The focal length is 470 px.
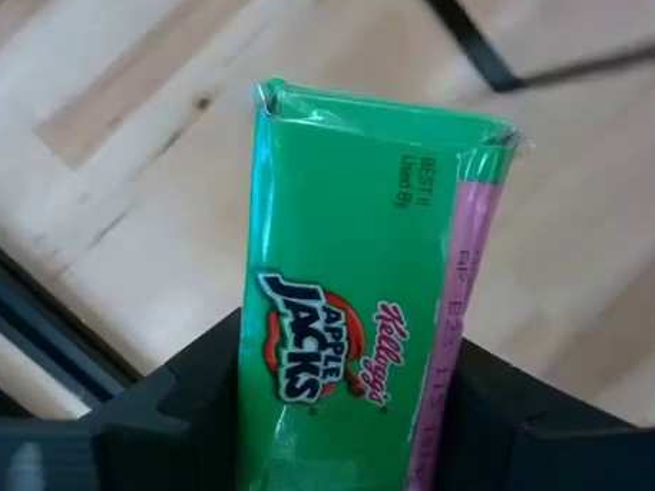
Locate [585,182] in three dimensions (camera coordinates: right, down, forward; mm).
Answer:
(129, -32, 245)

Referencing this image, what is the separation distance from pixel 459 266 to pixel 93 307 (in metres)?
0.20

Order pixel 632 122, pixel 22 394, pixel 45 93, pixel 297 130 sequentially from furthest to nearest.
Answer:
pixel 632 122
pixel 22 394
pixel 45 93
pixel 297 130

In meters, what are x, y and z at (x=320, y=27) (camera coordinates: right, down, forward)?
(-0.004, -0.096, 0.206)

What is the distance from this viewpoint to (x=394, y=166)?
6.5 centimetres

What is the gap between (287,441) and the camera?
72mm

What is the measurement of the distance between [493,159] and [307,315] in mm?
34

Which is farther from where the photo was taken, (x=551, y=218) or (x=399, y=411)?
(x=551, y=218)

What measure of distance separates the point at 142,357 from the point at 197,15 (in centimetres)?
16.2

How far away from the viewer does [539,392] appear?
68 millimetres

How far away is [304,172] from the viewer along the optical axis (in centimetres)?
6.5

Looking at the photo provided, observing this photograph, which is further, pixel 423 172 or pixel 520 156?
pixel 520 156

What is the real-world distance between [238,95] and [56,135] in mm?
82

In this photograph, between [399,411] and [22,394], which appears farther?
[22,394]

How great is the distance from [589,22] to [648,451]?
0.24 m

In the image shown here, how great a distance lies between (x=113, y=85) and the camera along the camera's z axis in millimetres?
195

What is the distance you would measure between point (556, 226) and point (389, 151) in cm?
21.2

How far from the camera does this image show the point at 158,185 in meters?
0.21

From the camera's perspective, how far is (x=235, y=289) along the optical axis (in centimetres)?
22.4

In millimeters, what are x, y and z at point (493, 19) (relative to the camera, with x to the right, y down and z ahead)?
(75, -104, 219)

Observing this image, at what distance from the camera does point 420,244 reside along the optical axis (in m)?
0.07

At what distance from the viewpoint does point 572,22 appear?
0.742 ft

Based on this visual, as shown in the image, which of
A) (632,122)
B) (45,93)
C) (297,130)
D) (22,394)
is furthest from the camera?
(632,122)
